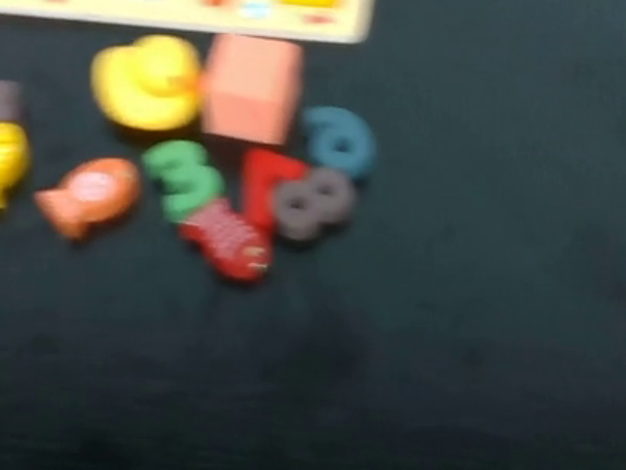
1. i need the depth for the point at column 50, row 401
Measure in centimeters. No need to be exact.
32 cm
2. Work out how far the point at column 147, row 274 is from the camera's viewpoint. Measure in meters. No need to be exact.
0.35 m
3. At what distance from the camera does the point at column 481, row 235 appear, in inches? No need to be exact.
14 in
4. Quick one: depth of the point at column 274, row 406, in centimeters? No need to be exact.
32 cm
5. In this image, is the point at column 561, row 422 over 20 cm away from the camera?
Yep
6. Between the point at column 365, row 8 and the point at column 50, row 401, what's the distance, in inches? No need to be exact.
8 in
